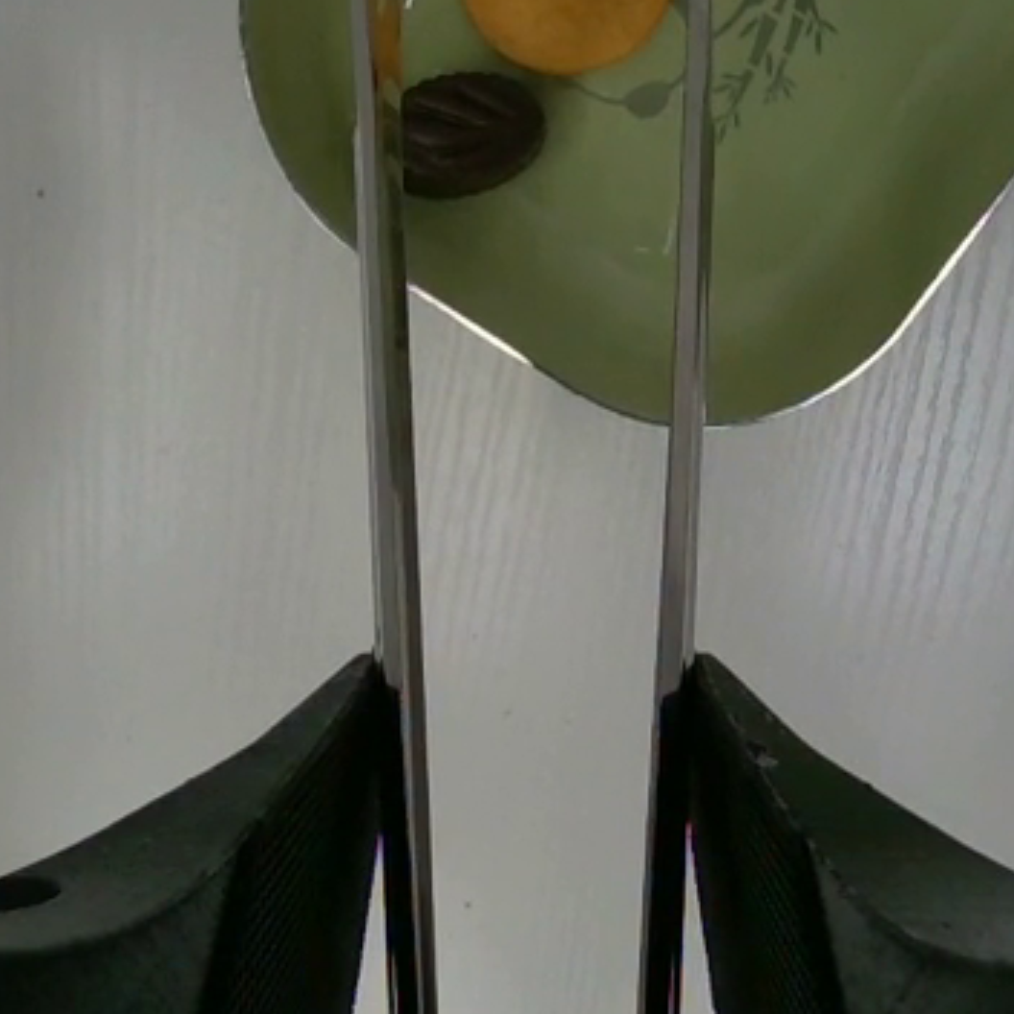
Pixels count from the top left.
Hit the light-green dish near [877, 133] sideways toward the nearest side edge of the frame. Which way is that, left or right?
right

To get the light-green dish near [877, 133] out of the picture by the shortest sideways route, do I slide it right or left?
right

